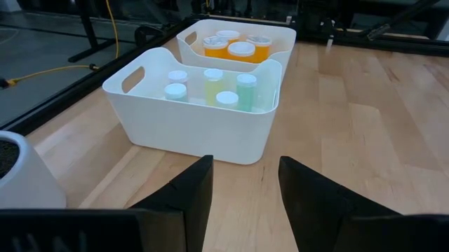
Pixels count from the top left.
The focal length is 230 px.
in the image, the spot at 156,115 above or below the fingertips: above
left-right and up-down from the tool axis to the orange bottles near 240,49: 0.013 m to the right; 0.050 m up
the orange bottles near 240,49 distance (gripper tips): 0.306 m
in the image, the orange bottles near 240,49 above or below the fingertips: above
